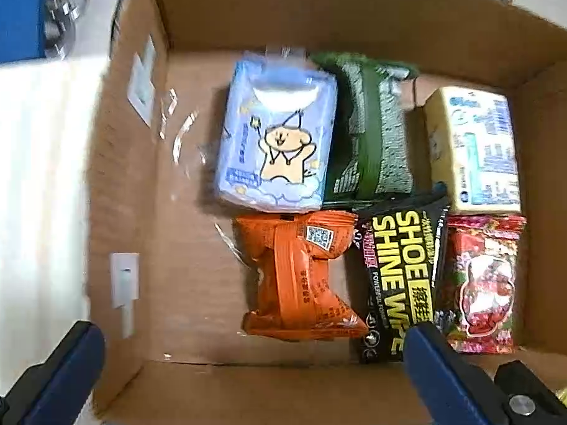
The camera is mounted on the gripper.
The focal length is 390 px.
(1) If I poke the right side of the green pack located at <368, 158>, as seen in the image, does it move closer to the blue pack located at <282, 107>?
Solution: Yes
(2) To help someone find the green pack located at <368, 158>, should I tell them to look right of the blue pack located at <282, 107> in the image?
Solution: Yes
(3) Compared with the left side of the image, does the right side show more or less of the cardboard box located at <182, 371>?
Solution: Less
